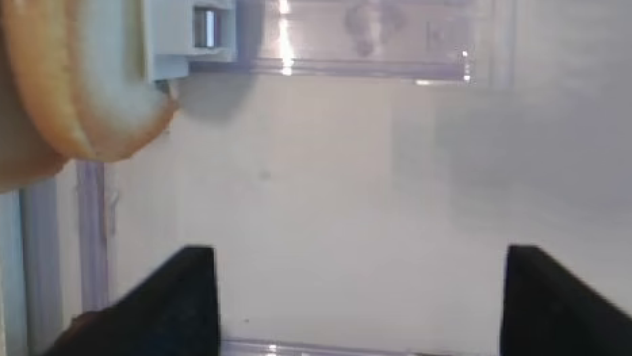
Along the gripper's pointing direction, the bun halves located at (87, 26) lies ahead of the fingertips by 8.0 cm.
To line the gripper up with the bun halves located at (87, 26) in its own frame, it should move 7.5 cm to the left and 3.3 cm up.
